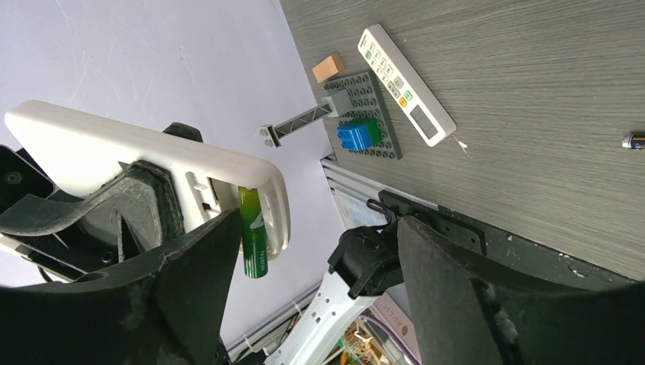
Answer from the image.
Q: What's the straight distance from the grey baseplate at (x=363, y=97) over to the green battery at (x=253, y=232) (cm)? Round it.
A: 36
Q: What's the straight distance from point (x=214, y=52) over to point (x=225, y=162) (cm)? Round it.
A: 52
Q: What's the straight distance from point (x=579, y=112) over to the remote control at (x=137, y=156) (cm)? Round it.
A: 29
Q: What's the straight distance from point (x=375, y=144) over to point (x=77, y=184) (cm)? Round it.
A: 38
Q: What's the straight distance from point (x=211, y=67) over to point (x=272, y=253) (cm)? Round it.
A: 51
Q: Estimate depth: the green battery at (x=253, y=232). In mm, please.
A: 131
